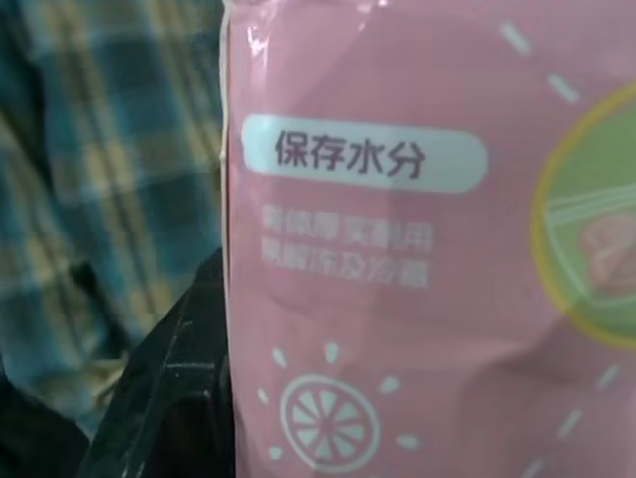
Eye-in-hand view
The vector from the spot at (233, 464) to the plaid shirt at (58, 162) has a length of 47.4 centimetres.
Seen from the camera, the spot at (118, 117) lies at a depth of 47.7 centimetres.
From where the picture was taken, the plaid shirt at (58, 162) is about 46.7 centimetres away.
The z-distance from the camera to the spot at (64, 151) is 46.6 centimetres.
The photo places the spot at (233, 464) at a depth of 6.5 centimetres.
